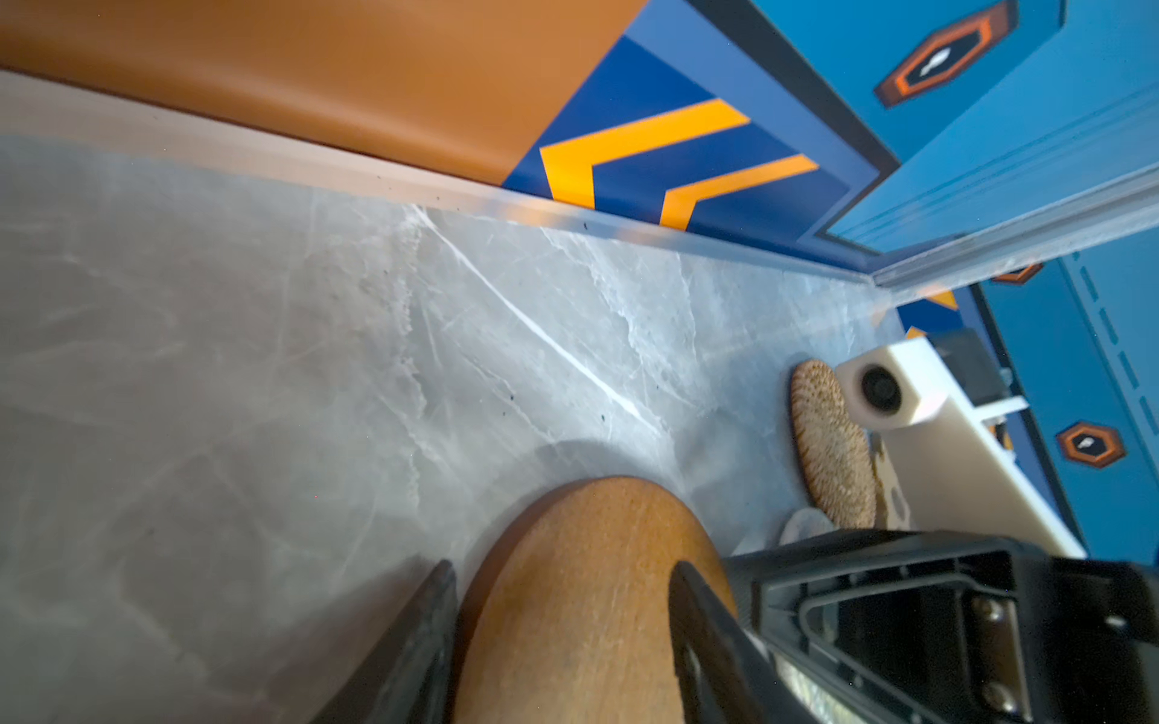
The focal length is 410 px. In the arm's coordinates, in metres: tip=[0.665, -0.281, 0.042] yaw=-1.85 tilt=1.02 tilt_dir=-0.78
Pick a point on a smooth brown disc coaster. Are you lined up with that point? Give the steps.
Smooth brown disc coaster: at (588, 596)
Where the gripper would land, going straight down: (534, 585)
Error right in the picture ≈ 0.017 m
Error up in the picture ≈ -0.004 m
Picture right, in the arm's axes = (cos(yaw), sin(yaw)) = (cos(-1.85), sin(-1.85)) = (-0.276, -0.961)
Picture up, in the arm's axes = (-sin(yaw), cos(yaw)) = (0.961, -0.276)
Move = error right × picture right + error up × picture up = 0.017 × (-0.276, -0.961) + (-0.004) × (0.961, -0.276) = (-0.009, -0.015) m
Goal = tip + move = (0.665, -0.281) + (-0.009, -0.015) = (0.656, -0.296) m
Length of the move = √((-0.009)² + (-0.015)²) = 0.017 m
Lined up (within 0.02 m)? 0.017 < 0.02, so yes
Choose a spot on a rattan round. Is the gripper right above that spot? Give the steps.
Rattan round: at (826, 446)
Where the gripper would land, going straight down: (534, 585)
Error right in the picture ≈ 0.214 m
Error up in the picture ≈ 0.054 m
Picture right, in the arm's axes = (cos(yaw), sin(yaw)) = (cos(-1.85), sin(-1.85)) = (-0.276, -0.961)
Picture up, in the arm's axes = (-sin(yaw), cos(yaw)) = (0.961, -0.276)
Move = error right × picture right + error up × picture up = 0.214 × (-0.276, -0.961) + 0.054 × (0.961, -0.276) = (-0.007, -0.221) m
Goal = tip + move = (0.665, -0.281) + (-0.007, -0.221) = (0.658, -0.502) m
Length of the move = √((-0.007)² + (-0.221)²) = 0.221 m
Lined up (within 0.02 m)? 0.221 ≥ 0.02, so no
